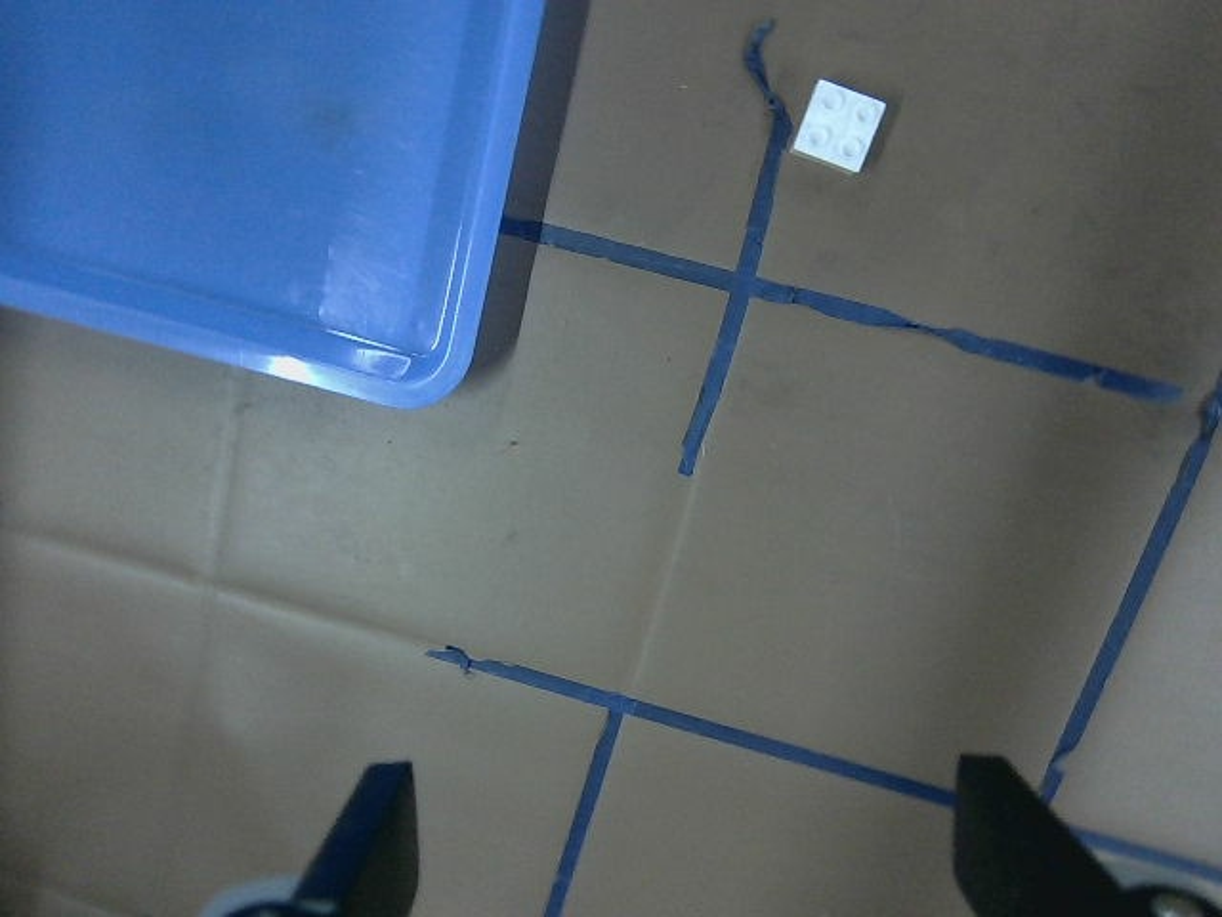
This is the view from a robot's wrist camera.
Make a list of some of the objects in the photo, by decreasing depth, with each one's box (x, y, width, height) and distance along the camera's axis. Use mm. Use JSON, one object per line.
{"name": "blue plastic tray", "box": [0, 0, 544, 407], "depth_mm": 449}
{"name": "white lego brick", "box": [792, 80, 94, 94], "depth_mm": 400}

